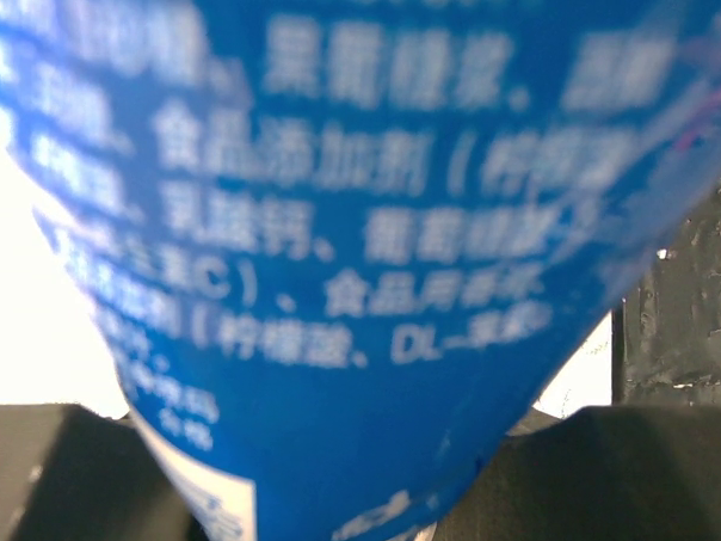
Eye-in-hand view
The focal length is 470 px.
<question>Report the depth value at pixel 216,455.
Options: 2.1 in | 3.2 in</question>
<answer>2.1 in</answer>
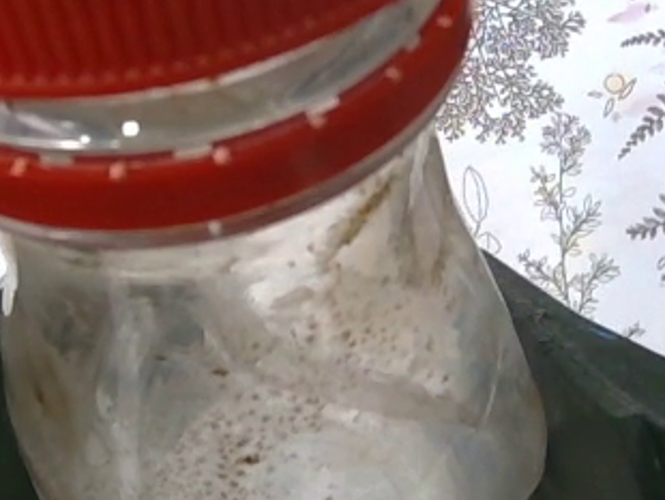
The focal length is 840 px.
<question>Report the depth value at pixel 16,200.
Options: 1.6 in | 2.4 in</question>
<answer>2.4 in</answer>
